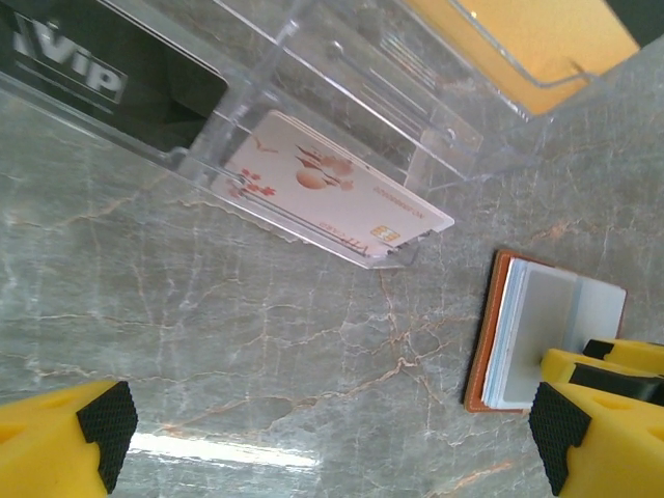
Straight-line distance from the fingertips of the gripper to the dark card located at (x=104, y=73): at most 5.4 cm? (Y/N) N.
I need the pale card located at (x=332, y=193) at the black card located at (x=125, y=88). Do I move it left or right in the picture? Left.
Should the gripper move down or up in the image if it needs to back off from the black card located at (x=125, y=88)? Down.
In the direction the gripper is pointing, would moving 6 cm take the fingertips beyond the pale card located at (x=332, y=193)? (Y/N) N.
